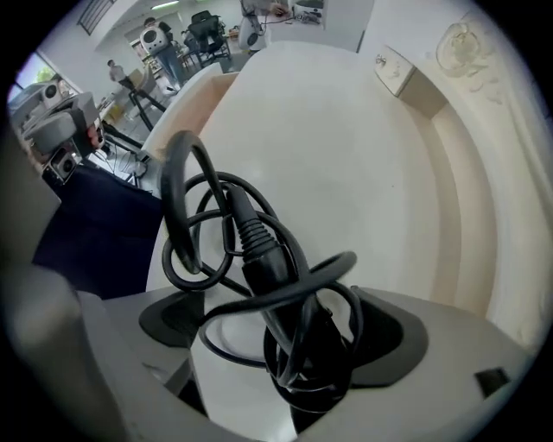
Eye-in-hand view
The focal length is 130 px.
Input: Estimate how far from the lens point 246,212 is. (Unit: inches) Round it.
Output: 3 inches from the camera.
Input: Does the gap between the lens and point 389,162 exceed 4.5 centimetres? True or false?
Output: True.
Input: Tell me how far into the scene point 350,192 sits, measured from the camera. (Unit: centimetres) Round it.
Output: Estimated at 10 centimetres.
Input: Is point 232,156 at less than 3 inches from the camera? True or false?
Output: False.
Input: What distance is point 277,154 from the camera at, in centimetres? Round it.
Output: Its depth is about 11 centimetres.
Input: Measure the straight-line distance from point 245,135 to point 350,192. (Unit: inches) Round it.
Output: Around 5 inches, point to point.
